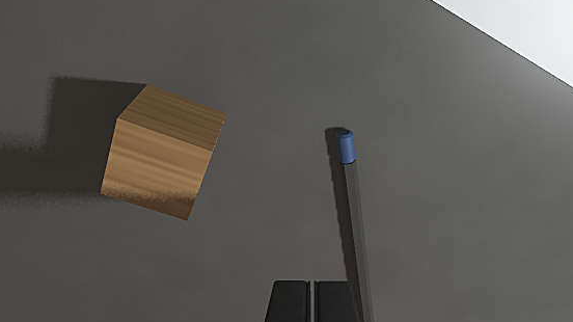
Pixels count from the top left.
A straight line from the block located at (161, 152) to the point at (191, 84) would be 1.4 inches long.
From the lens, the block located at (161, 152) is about 5.9 inches away.
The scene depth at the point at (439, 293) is 8.9 inches.
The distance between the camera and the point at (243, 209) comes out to 7.9 inches.
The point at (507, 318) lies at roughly 9.2 inches from the camera.
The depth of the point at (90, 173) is 7.6 inches.
